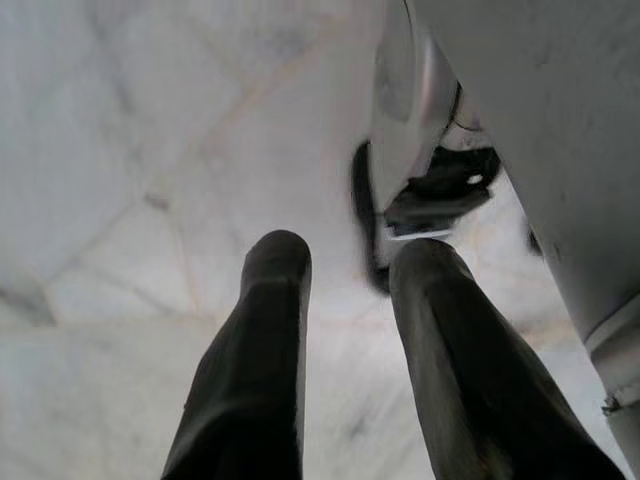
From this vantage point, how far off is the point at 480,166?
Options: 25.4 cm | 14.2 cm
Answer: 25.4 cm
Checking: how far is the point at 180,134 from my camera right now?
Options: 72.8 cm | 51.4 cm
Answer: 51.4 cm
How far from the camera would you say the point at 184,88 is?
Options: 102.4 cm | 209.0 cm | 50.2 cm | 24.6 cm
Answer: 50.2 cm
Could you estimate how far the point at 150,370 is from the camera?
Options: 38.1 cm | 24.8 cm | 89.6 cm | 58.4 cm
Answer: 58.4 cm
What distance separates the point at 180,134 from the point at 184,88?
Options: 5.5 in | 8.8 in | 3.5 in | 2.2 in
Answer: 2.2 in
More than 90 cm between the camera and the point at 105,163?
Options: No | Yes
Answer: No
